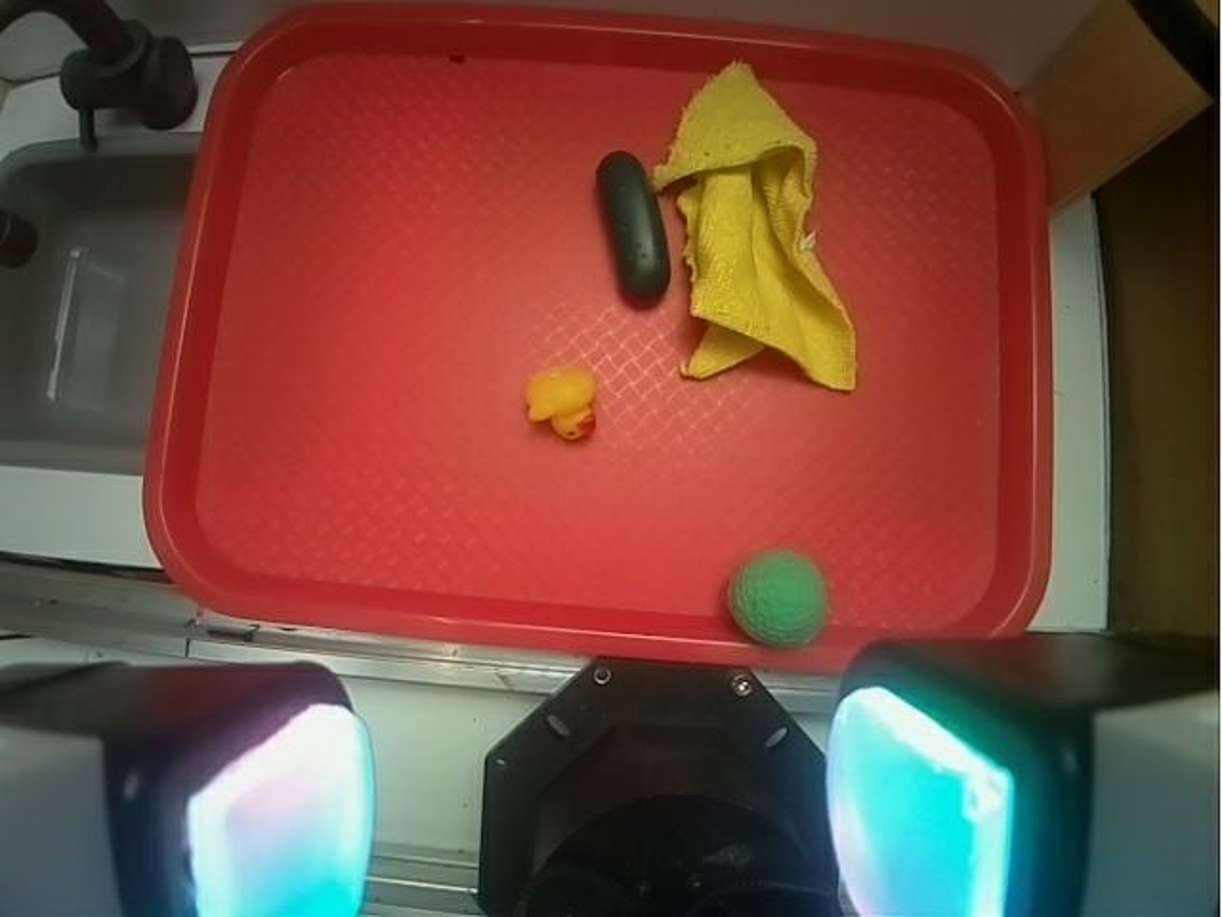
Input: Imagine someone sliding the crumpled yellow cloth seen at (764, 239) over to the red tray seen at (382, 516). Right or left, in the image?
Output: Left.
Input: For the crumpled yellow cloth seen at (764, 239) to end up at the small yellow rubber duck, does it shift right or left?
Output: Left.
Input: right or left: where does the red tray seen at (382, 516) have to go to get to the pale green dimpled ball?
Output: Right.
